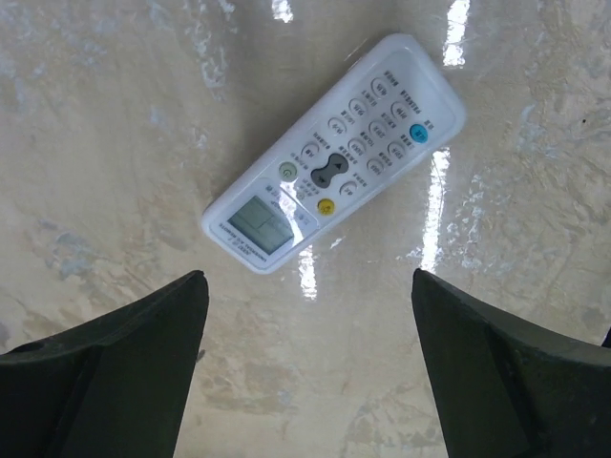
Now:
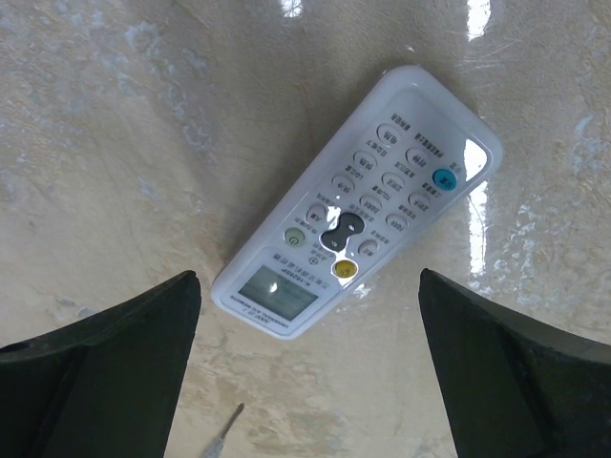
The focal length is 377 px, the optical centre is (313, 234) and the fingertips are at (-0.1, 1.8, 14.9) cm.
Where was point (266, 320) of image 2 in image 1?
[248, 251]
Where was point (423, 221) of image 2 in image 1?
[396, 169]
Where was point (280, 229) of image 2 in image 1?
[276, 162]
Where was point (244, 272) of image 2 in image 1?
[236, 201]
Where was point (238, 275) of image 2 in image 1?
[230, 203]
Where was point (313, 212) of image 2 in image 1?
[308, 148]
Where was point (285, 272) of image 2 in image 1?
[274, 204]
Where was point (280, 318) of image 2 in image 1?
[260, 250]
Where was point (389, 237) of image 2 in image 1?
[367, 180]
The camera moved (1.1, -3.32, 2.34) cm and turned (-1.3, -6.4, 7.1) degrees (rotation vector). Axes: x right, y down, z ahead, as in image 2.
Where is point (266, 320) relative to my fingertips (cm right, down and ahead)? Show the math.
Match in image 1: (248, 251)
Lens distortion: small
With the camera's turn undone = (248, 251) rotated by (1.3, 6.4, -7.1) degrees = (293, 247)
Disparity in y = 247 - 320 = -73 px
Pixels from centre = 247 - 234 = 13 px
Depth = (focal length * move down - pixels from centre * move ahead) / disparity = (377 * (-3.32) - 13 * 2.34) / (-73) = (-1251.64 - 30.42) / (-73) = -1282.06 / (-73) = 17.6 cm
Right of the camera = (x - centre x) * depth / focal length = (266 - 313) * 17.6 / 377 = -2.2 cm
Down from the camera = (y - centre y) * depth / focal length = (320 - 234) * 17.6 / 377 = 4.0 cm
Offset = (right, down, depth) - fingertips = (-2.2, 4.0, 17.6) - (-0.1, 1.8, 14.9) = (-2.1, 2.2, 2.7) cm
Between the fingers? no
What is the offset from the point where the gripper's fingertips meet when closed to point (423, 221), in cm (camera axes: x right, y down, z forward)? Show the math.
Match in image 1: (396, 169)
Lens distortion: small
With the camera's turn undone = (396, 169) rotated by (1.3, 6.4, -7.1) degrees = (432, 145)
Disparity in y = 145 - 221 = -76 px
Pixels from centre = 145 - 234 = -89 px
Depth = (focal length * move down - pixels from centre * move ahead) / disparity = (377 * (-3.32) - (-89) * 2.34) / (-76) = (-1251.64 - (-208.26)) / (-76) = -1043.38 / (-76) = 13.7 cm
Right of the camera = (x - centre x) * depth / focal length = (423 - 313) * 13.7 / 377 = 4.0 cm
Down from the camera = (y - centre y) * depth / focal length = (221 - 234) * 13.7 / 377 = -0.5 cm
Offset = (right, down, depth) - fingertips = (4.0, -0.5, 13.7) - (-0.1, 1.8, 14.9) = (4.1, -2.3, -1.2) cm
Between the fingers? no
